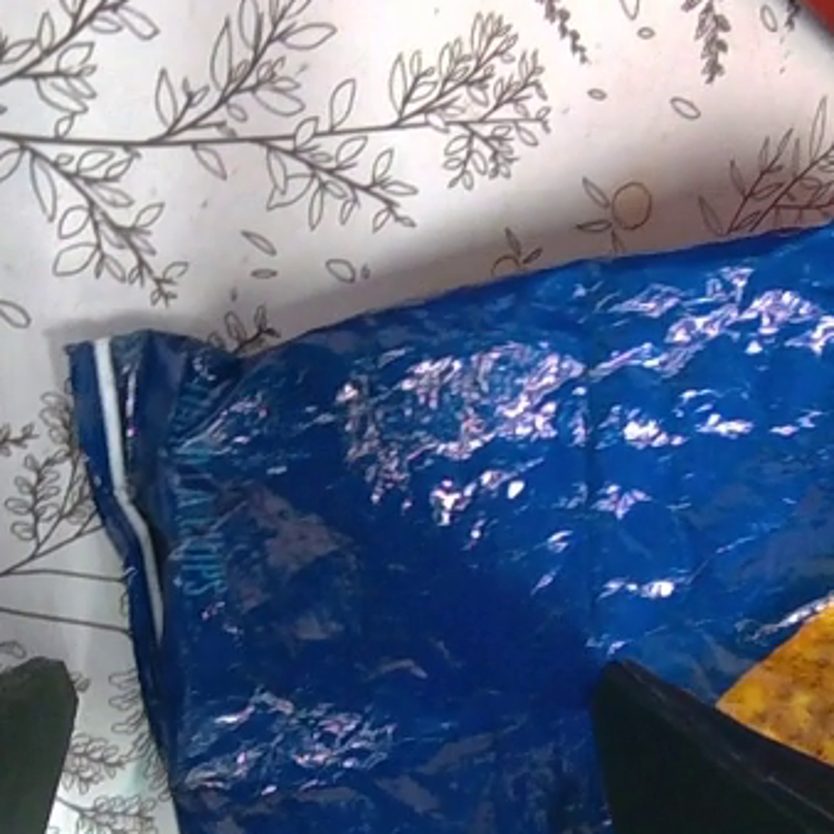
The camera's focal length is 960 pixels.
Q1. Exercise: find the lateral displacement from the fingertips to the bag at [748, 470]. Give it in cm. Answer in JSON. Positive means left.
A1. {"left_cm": -6.4}

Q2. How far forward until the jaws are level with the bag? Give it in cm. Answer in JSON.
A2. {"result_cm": 2.1}

